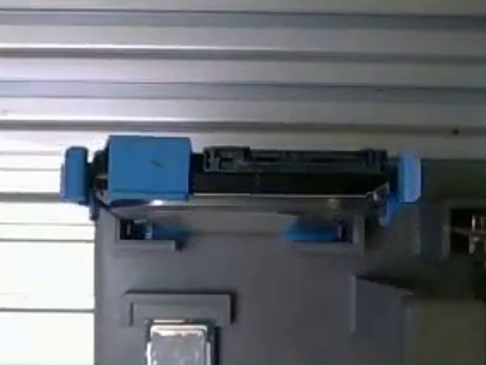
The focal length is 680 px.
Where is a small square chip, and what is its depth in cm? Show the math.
Location: (180, 353)
Opposite edges: (146, 355), (213, 355)
Size in the image = 213 − 146 = 67 px
True size ≈ 3.5 cm
Depth = focal length × true size ÷ size in the image = 680 × 3.5 ÷ 67 = 35.5 cm
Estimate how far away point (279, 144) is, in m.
0.374
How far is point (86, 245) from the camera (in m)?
0.376
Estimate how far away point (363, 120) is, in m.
0.373
